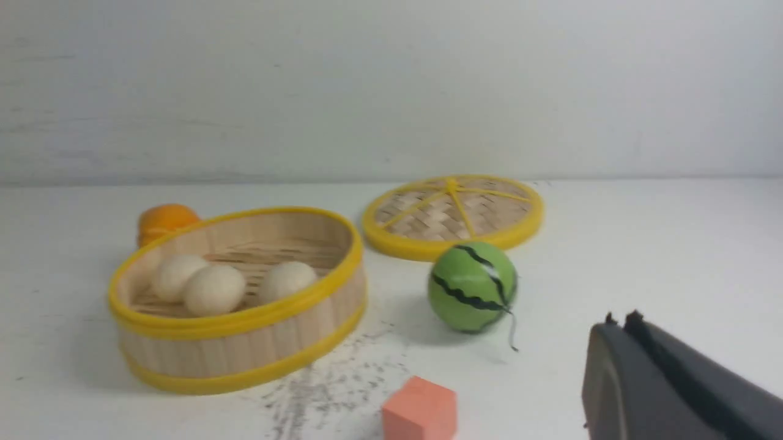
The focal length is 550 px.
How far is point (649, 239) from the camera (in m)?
0.584
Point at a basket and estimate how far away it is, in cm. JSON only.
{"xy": [210, 355], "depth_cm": 42.4}
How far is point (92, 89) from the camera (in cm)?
88.0
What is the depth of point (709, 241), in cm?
56.8
